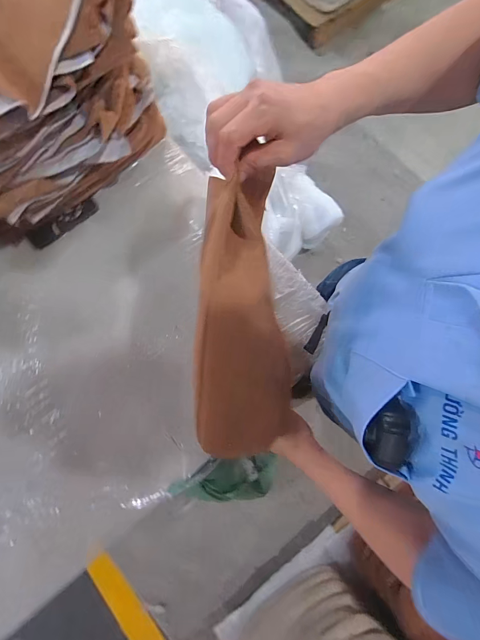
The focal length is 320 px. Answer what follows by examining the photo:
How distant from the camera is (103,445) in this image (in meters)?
0.63

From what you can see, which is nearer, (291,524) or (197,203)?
(197,203)

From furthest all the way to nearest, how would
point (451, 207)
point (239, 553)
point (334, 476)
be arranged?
point (239, 553)
point (334, 476)
point (451, 207)

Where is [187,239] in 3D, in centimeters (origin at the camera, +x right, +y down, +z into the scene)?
(-11.6, -17.8, 70.7)

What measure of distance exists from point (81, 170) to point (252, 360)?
20.33 inches

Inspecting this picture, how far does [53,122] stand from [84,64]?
110 mm

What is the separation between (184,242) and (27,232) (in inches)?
13.71

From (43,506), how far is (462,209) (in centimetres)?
79.1

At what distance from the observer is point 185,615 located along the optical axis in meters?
1.19

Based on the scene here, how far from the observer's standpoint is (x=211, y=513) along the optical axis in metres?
1.37

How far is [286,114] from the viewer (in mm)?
305

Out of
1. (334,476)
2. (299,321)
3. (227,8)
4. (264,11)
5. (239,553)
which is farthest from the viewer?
(264,11)

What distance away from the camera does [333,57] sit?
64.88 inches

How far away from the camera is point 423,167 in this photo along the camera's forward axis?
143.3 cm

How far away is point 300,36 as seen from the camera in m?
1.71

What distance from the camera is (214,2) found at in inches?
42.79

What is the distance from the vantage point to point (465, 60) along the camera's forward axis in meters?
0.32

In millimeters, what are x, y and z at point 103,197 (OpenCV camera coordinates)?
(-311, -279, 725)

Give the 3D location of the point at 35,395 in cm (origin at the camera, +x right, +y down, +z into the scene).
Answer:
(-41.0, 15.0, 63.6)

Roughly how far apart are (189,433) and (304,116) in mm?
553

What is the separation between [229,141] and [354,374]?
0.26 metres

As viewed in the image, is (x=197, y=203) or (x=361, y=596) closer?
(x=197, y=203)

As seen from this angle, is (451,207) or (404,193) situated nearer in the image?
(451,207)
